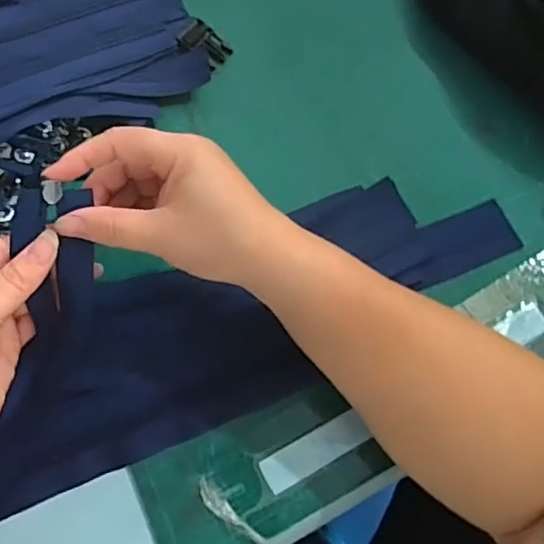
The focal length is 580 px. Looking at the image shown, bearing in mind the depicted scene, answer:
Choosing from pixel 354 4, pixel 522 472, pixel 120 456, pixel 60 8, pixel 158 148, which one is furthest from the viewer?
pixel 354 4

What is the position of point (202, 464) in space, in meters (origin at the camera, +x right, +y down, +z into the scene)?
(-0.043, 0.111, 0.366)

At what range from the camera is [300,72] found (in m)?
0.463

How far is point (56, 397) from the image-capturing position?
346 millimetres

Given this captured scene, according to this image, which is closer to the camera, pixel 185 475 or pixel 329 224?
pixel 185 475

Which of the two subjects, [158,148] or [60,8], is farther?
[60,8]

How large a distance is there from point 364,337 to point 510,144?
242mm

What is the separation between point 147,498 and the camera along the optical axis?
0.359 m

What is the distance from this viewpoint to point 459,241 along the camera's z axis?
0.433 m

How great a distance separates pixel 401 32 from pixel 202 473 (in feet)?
1.221

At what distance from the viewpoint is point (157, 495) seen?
359 millimetres

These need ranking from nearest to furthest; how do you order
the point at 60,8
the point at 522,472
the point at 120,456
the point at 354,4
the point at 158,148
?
the point at 158,148, the point at 522,472, the point at 120,456, the point at 60,8, the point at 354,4

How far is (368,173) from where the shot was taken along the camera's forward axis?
1.437 ft

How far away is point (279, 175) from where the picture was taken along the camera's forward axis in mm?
437

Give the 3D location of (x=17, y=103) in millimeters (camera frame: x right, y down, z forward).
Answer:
(-175, -115, 370)

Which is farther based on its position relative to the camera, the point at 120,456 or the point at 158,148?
the point at 120,456

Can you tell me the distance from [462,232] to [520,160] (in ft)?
0.265

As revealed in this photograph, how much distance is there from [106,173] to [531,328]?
0.983 feet

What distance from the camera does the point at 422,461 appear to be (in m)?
0.348

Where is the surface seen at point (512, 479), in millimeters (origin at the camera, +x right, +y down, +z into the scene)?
(119, 100, 328)

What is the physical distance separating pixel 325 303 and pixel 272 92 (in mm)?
219

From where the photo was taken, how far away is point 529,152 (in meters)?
0.452

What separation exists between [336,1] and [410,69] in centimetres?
9.3
